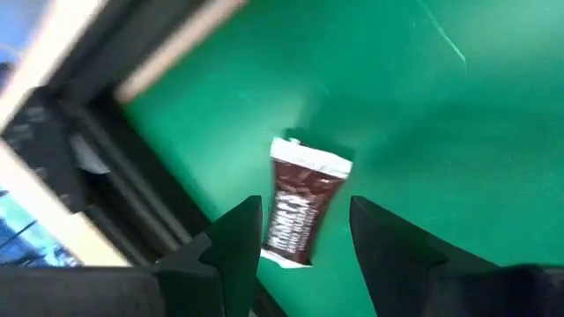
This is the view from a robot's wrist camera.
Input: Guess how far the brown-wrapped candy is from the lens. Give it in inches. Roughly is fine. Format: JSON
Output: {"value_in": 5}
